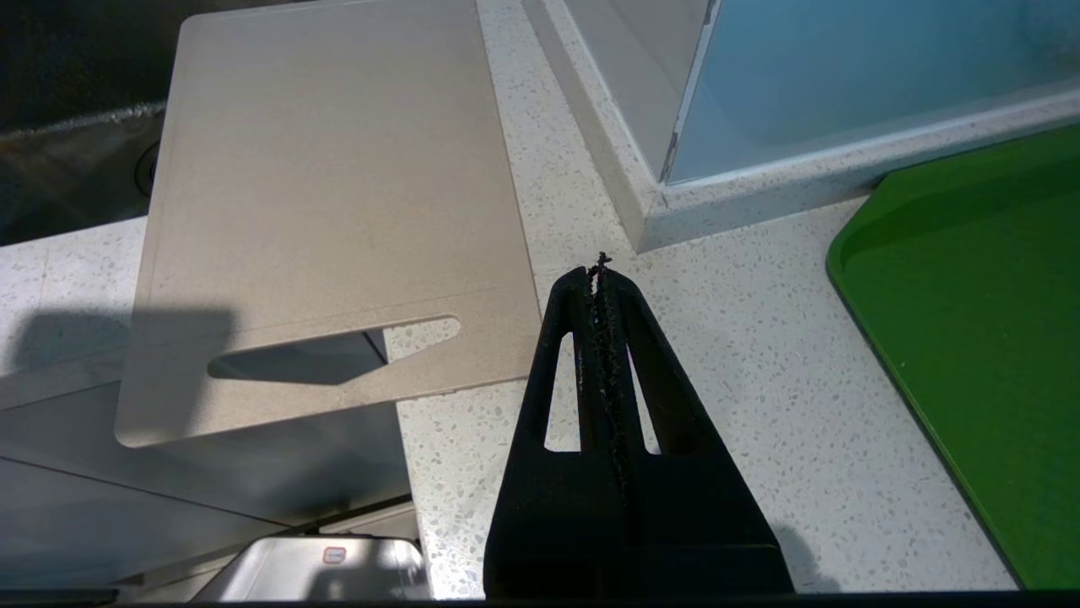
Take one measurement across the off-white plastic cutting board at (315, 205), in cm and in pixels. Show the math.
Actual span ≈ 26.8 cm
Edge pixels: (145, 236), (509, 170)
Span in pixels = √((509 − 145)² + (236 − 170)²) = 370 px
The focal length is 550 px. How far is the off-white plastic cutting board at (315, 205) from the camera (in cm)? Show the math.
Distance = focal length × actual span ÷ span in pixels = 550 × 26.8 ÷ 370 = 39.8 cm
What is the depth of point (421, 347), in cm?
34.0
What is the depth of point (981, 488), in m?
0.285
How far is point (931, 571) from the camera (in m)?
0.270
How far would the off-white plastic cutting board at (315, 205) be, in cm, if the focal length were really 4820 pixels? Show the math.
Distance = focal length × actual span ÷ span in pixels = 4820 × 26.8 ÷ 370 = 349.1 cm
